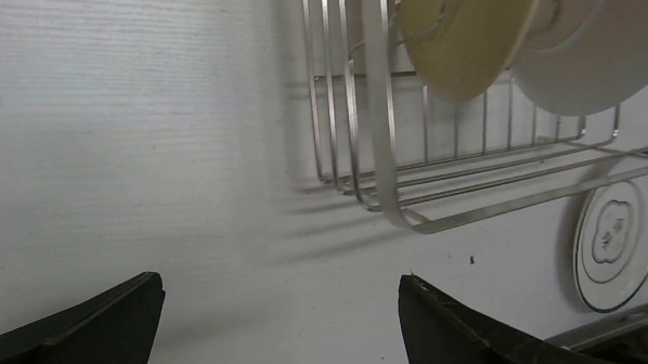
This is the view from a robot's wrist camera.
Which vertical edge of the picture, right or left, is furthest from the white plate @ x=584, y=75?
left
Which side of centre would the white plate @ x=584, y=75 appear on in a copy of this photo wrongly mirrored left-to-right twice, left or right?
right
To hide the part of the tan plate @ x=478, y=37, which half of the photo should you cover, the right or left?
right
